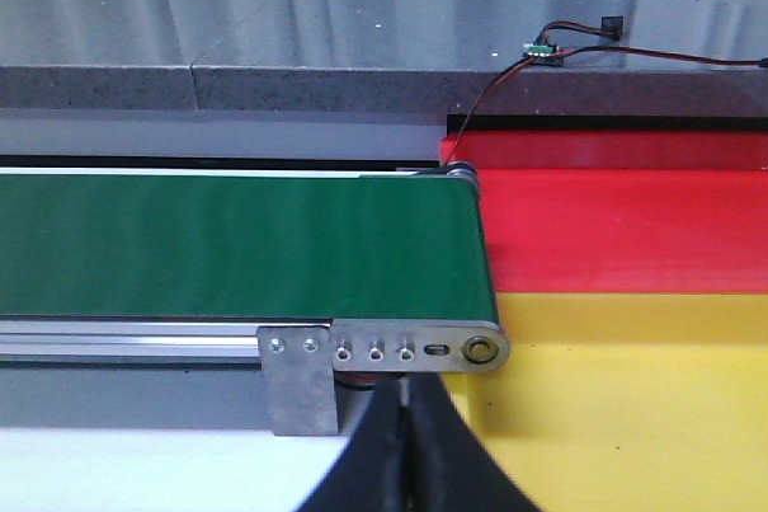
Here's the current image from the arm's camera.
**What sign is the red tray located at column 590, row 211's horizontal offset from centre if rightward counts as positive, negative or positive?
1. positive 2. negative**
1. positive

**Suppose the left side of the image were blacked out. Would the part of the yellow tray located at column 650, row 416 be hidden?
1. no 2. yes**
1. no

